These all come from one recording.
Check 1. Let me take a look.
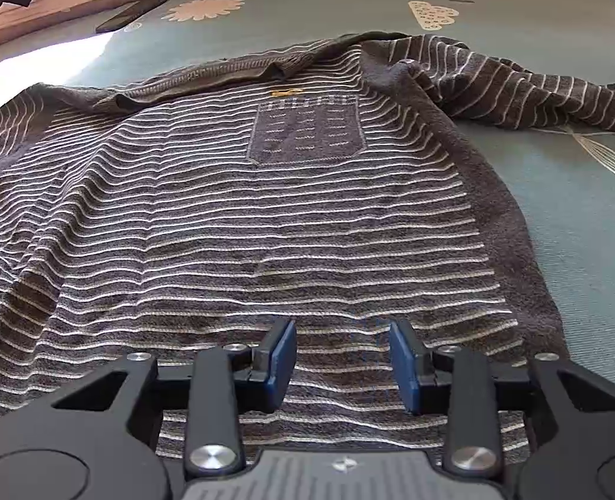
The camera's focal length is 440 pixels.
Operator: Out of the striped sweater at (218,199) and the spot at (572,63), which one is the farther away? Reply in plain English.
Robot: The more distant is the spot at (572,63).
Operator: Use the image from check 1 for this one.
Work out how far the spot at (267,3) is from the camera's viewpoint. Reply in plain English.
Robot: 0.654 m from the camera.
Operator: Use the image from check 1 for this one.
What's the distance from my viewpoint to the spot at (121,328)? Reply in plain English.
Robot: I'd estimate 0.230 m.
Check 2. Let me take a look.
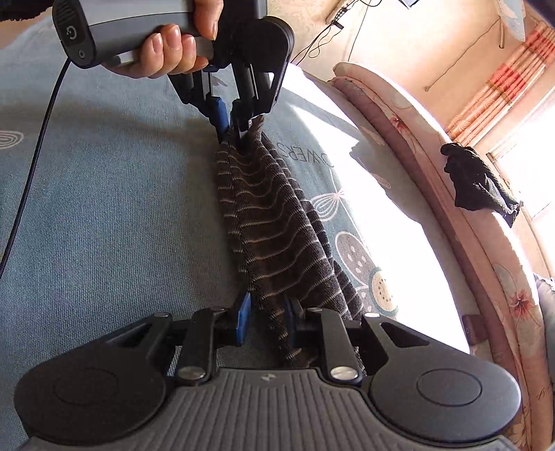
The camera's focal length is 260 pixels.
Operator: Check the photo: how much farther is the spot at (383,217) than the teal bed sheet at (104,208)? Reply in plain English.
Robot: The spot at (383,217) is farther by 0.235 m.
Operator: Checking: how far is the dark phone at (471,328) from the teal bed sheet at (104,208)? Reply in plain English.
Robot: The distance is about 0.679 m.
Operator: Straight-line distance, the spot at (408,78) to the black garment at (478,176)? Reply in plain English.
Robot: I'd say 1.518 m.
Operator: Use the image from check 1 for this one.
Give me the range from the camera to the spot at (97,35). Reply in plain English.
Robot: Maybe 0.673 m.
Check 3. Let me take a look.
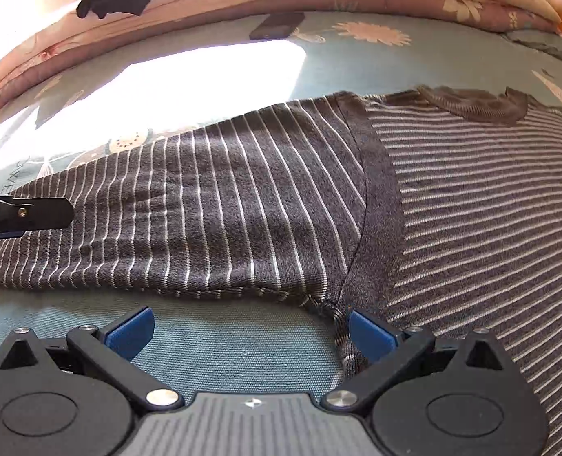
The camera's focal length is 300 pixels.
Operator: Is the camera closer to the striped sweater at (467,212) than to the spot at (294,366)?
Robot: no
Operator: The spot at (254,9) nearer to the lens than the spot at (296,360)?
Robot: no
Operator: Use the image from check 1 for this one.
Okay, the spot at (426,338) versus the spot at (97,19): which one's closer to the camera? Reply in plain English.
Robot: The spot at (426,338) is the nearer one.
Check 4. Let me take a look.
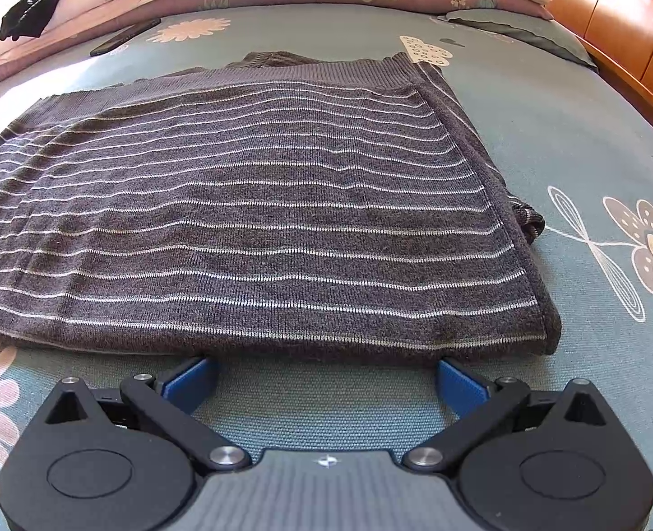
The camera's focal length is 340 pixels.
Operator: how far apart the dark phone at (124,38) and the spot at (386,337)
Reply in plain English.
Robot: It's about 0.712 m.
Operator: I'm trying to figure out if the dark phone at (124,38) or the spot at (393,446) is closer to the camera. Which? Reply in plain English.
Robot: the spot at (393,446)
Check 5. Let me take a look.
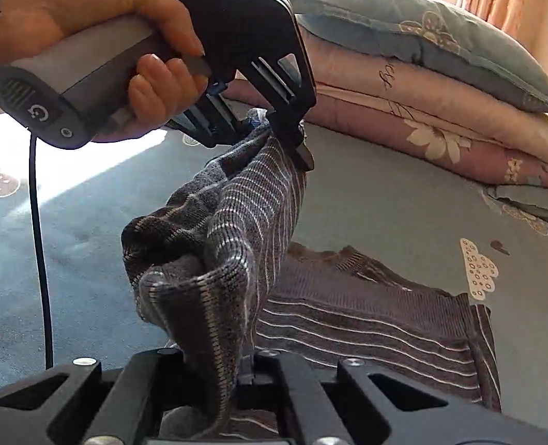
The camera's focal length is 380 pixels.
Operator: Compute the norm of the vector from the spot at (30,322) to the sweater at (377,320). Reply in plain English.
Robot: About 0.330 m, straight-line.
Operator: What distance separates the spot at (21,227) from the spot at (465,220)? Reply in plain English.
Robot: 0.674 m
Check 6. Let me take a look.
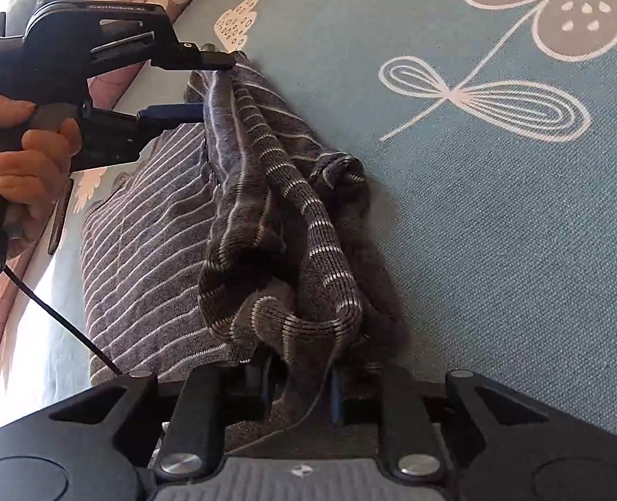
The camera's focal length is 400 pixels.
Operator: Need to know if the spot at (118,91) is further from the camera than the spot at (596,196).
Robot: yes
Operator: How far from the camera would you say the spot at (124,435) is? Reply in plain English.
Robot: Approximately 0.063 m.
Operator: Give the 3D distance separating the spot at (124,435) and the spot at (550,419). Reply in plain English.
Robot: Approximately 0.081 m.
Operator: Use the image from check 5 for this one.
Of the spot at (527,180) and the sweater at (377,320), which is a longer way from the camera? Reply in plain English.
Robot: I think the spot at (527,180).
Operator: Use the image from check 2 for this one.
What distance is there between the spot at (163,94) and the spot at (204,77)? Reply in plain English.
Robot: Around 0.110 m, point to point.
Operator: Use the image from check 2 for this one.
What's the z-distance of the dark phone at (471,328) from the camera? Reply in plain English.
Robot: Close to 0.429 m.
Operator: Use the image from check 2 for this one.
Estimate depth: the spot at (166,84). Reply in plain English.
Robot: About 0.291 m.
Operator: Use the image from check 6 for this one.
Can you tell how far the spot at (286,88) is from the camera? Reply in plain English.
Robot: Close to 0.279 m.
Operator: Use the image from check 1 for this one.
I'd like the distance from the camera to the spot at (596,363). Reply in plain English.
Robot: Looks like 0.186 m.
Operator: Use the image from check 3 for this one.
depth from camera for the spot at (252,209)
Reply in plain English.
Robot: Roughly 0.222 m from the viewpoint.
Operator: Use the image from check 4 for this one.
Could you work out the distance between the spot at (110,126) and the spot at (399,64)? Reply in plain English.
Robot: Roughly 0.274 m in a straight line.
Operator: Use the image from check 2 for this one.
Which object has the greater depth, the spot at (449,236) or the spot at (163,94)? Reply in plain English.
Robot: The spot at (449,236).
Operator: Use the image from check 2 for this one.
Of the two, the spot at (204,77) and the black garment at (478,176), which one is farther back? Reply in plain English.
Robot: I think the black garment at (478,176).
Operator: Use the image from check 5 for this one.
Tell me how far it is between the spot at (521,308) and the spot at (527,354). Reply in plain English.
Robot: 0.086 m
